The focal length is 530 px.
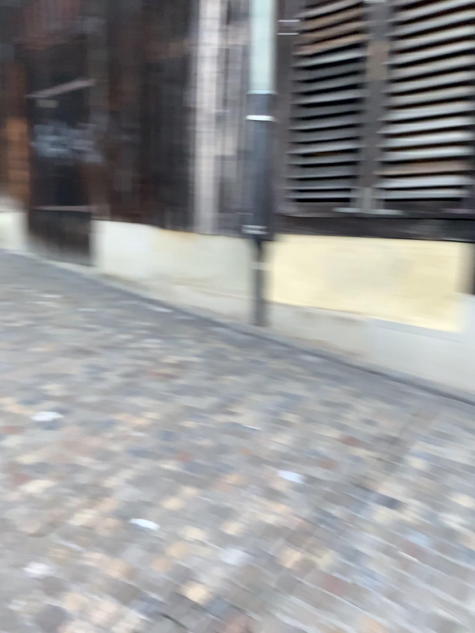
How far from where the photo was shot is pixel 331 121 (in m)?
4.07

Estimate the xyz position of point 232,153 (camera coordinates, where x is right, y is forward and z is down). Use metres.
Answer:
(-0.04, 4.73, -1.39)

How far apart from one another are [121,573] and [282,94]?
372 cm

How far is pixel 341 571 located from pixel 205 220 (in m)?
3.61

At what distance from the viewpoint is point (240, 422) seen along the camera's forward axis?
2977 millimetres

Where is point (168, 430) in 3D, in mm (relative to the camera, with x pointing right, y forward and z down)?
(-361, 2816, 639)

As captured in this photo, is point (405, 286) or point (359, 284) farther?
point (359, 284)

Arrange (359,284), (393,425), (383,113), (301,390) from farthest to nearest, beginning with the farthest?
(359,284) > (383,113) > (301,390) > (393,425)

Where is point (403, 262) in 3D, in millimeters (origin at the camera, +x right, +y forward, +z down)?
(1195, 3816, -340)

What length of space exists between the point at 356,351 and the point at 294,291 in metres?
0.75

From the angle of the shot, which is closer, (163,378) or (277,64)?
(163,378)

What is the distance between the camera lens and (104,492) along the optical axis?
2.24 meters

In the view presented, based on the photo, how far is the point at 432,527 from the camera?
2.18m

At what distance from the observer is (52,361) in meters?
3.62

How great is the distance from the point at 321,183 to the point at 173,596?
3223 mm

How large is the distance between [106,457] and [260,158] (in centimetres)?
300

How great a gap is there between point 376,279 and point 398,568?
2.41 meters

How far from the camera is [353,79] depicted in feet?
13.0

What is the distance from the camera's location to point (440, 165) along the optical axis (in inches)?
139

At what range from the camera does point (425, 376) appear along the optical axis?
381cm

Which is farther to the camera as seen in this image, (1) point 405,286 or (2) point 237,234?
(2) point 237,234

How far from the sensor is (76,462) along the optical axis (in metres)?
2.43

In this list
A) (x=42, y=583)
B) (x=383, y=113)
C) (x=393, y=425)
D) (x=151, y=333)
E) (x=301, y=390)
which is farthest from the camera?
(x=151, y=333)
